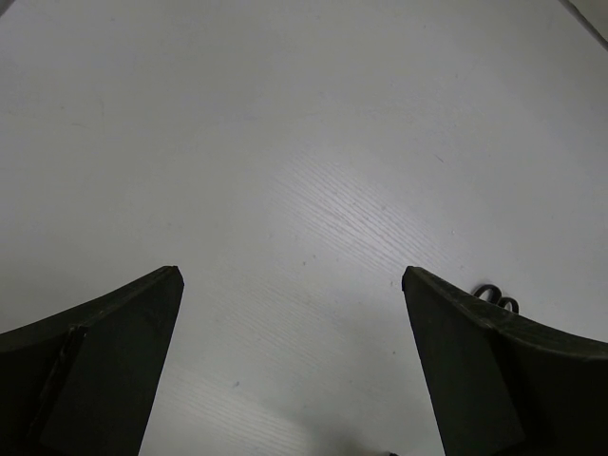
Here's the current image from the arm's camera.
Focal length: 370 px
<question>Between the spot at column 104, row 56 and the spot at column 38, row 206, how far is it (metres)?</question>
<answer>0.140m</answer>
<question>Between the spot at column 57, row 329 and the spot at column 496, row 270, how far is it (metres)?</question>
<answer>0.443m</answer>
<question>Between the spot at column 136, row 422 and the spot at column 134, row 241, how far is it (metres)?</question>
<answer>0.238m</answer>
